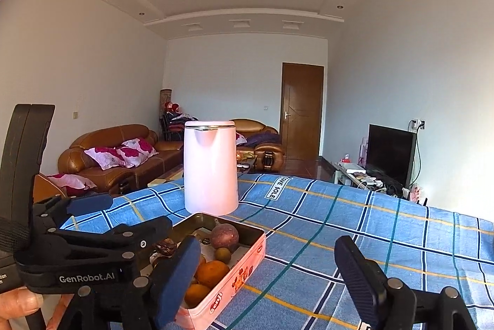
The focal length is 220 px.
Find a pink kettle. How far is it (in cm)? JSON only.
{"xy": [210, 143], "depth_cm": 44.7}
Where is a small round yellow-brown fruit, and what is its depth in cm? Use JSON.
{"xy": [196, 293], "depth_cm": 22.9}
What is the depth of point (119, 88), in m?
2.72
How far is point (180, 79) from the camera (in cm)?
405.2
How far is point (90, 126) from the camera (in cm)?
221.0
